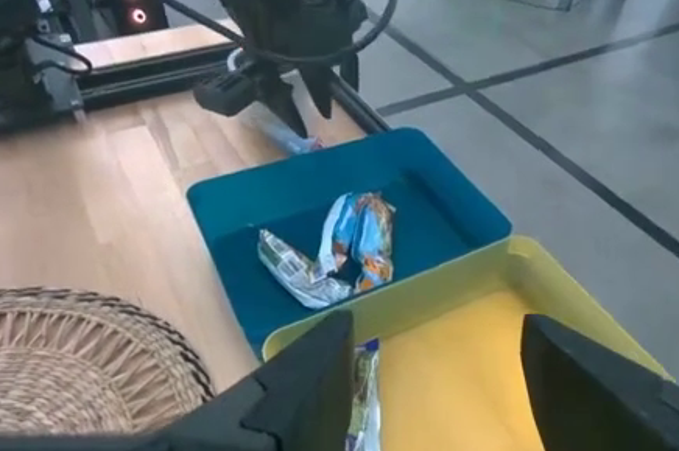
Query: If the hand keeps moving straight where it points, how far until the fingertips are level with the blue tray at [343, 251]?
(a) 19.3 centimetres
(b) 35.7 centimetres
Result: b
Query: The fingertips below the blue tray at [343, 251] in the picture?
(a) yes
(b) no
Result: a
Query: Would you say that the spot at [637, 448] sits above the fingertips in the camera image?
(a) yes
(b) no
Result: b
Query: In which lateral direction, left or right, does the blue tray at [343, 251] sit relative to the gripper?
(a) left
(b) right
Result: a
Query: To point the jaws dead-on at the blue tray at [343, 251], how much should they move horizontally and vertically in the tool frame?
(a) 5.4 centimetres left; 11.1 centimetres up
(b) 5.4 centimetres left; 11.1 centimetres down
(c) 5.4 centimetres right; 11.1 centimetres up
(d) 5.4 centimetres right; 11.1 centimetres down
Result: b
